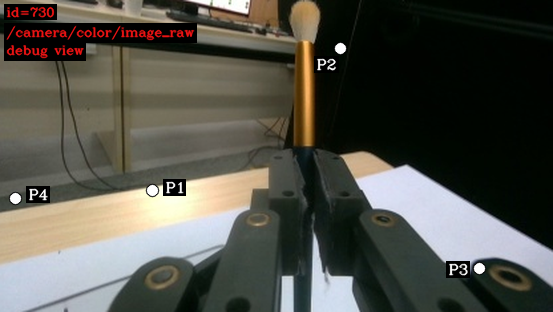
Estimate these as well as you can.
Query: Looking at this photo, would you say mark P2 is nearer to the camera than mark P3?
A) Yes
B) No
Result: B)
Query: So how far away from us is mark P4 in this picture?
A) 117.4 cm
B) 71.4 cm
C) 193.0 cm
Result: A)
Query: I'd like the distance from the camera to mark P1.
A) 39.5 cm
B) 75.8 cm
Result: A)
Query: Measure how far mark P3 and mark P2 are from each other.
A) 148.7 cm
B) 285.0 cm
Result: A)
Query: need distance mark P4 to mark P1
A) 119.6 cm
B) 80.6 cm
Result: A)
